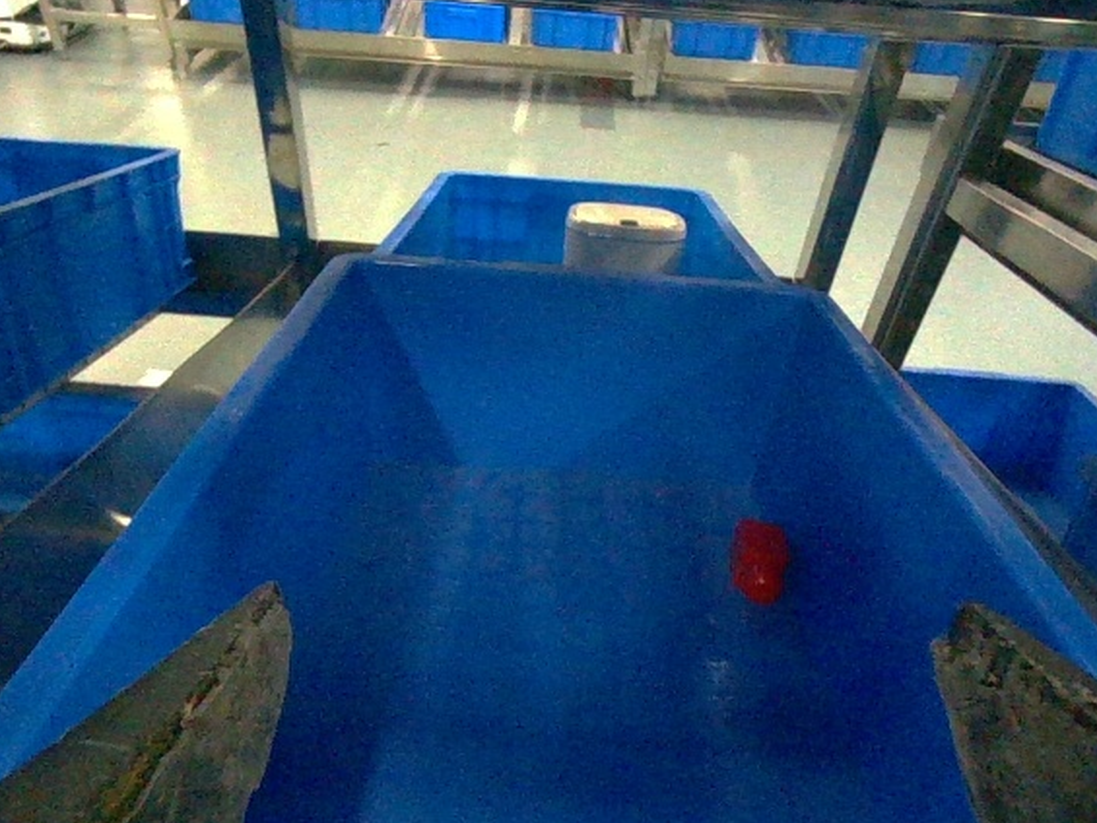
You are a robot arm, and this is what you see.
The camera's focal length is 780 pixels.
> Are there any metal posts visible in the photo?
Yes, there are.
> What's your best estimate of how long the red block located at (762,558) is? Give it in meters. Tell me briefly.
Approximately 0.059 m.
> Give me the depth of the object located at (622,233). Give it in meters. Tell me briefly.
Approximately 0.829 m.
> Tell me how wide the red block located at (762,558) is. Give it in meters. Tell me briefly.
My estimate is 0.039 m.
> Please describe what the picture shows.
The picture shows two gripper fingers over a blue plastic bin holding a small red object, with a white container in another bin behind it and more blue bins and metal racks around.
